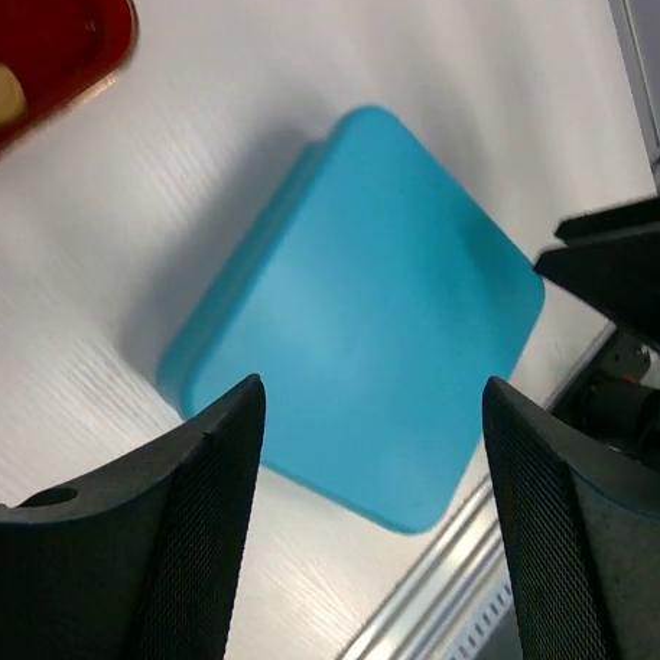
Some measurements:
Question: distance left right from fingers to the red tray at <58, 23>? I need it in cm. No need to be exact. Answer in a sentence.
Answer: To line the gripper up with the red tray at <58, 23>, it needs to move 14 cm left.

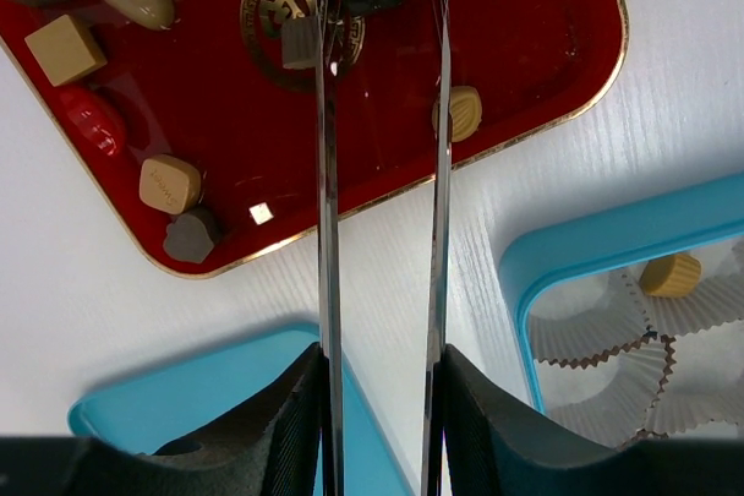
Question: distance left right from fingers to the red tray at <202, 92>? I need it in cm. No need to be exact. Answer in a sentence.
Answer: To line the gripper up with the red tray at <202, 92>, it needs to move 8 cm left.

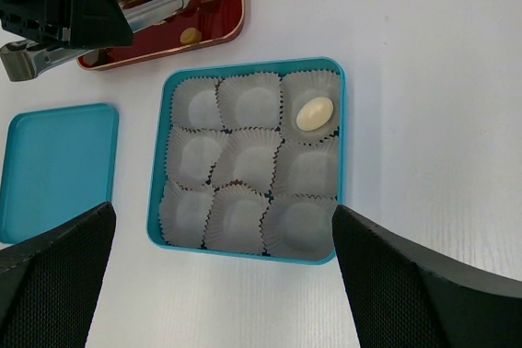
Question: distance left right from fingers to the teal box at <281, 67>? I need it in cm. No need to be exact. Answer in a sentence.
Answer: To line the gripper up with the teal box at <281, 67>, it needs to move 5 cm right.

